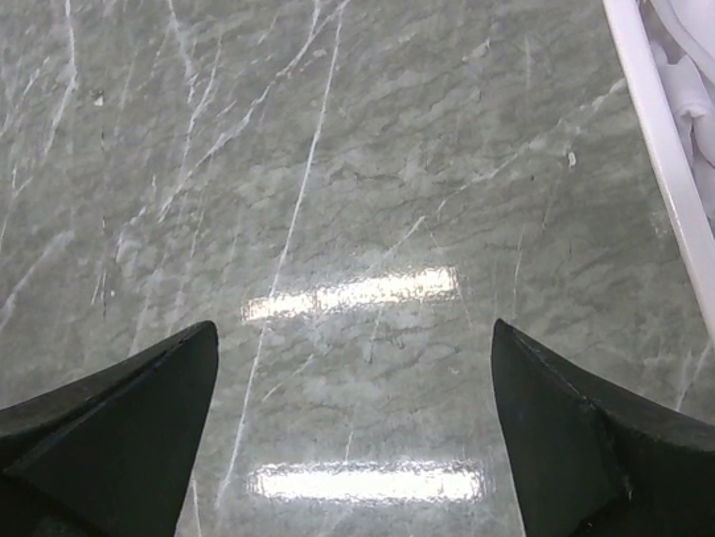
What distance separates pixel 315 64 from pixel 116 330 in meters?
0.24

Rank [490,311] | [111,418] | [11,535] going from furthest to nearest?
[490,311] → [111,418] → [11,535]

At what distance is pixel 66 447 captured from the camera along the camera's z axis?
7.7 centimetres

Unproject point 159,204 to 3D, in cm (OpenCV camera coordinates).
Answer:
(-14.4, -4.7, 38.1)

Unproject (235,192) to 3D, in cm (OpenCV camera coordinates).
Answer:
(-8.2, -5.1, 35.3)

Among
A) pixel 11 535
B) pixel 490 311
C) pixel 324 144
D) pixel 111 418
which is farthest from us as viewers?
pixel 324 144

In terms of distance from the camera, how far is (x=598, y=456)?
7.7 centimetres

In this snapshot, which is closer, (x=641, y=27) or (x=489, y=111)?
(x=641, y=27)

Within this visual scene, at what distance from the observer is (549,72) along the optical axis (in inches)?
10.81

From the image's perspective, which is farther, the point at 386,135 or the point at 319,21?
the point at 319,21

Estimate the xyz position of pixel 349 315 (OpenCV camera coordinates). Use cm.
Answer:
(-0.5, 2.8, 30.7)

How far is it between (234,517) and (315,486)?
2.48 inches

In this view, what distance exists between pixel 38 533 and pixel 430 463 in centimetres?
23.2

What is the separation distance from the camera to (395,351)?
0.29 metres

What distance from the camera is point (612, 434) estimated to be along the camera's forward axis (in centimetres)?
7.4

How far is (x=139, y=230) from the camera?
1.269ft

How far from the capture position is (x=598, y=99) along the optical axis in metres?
0.26

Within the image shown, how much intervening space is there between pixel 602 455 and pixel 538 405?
29 millimetres

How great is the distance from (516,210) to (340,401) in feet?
0.48

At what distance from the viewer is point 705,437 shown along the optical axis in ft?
0.22

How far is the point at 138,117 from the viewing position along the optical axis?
0.40m

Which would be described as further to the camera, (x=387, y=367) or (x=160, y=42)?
(x=160, y=42)

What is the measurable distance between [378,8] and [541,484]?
0.30 metres
